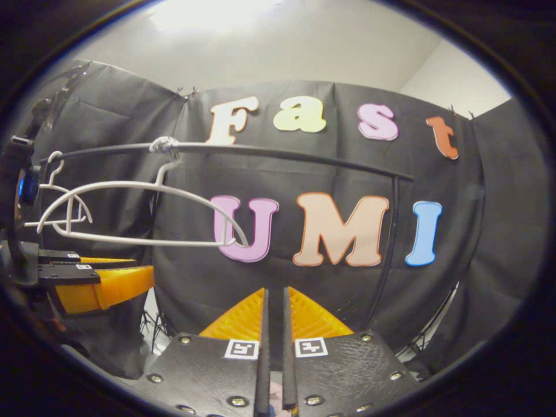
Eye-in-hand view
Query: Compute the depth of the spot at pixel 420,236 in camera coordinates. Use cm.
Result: 55.6 cm
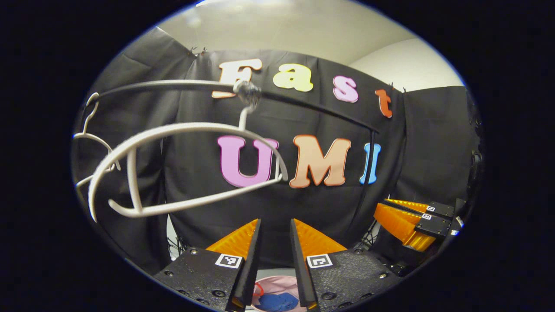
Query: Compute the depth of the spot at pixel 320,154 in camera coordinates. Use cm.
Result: 65.0 cm
